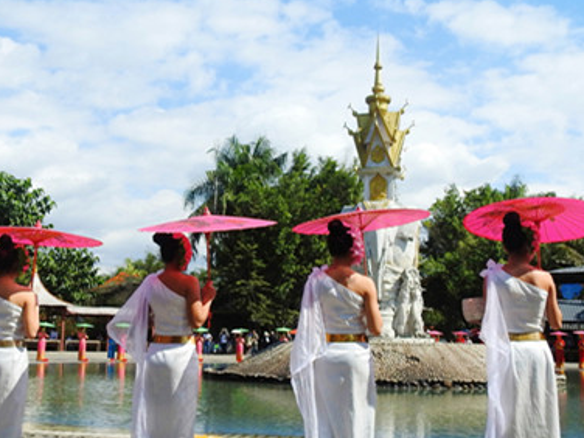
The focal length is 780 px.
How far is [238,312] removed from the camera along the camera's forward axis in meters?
39.3

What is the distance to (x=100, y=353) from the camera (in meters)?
36.3

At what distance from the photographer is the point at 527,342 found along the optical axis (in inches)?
212

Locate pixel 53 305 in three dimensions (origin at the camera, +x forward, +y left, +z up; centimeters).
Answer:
(3758, 1158, -419)

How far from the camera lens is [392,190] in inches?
1079

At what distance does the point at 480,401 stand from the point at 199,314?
9.99m

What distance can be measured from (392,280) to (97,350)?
68.0 ft

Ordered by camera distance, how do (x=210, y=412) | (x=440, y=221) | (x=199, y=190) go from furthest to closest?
1. (x=440, y=221)
2. (x=199, y=190)
3. (x=210, y=412)

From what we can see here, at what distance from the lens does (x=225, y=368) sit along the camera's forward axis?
1941cm

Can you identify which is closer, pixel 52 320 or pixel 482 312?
pixel 482 312

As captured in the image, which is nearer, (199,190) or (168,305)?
(168,305)

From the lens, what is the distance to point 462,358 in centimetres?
1730

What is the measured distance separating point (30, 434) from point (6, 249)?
12.1ft

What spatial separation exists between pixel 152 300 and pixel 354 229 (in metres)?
1.64

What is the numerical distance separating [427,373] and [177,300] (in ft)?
39.5

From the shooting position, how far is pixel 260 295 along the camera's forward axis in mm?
36092

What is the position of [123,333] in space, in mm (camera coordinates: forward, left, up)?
(6051, 1315, -891)

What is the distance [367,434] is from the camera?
5345mm

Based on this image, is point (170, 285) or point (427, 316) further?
point (427, 316)

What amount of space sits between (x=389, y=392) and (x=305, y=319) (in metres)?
11.2

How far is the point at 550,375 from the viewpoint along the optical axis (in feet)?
17.5

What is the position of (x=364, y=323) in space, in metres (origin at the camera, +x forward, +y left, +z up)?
(5.54, -0.51, -0.74)

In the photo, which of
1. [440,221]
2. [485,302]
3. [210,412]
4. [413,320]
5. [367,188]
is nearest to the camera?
[485,302]
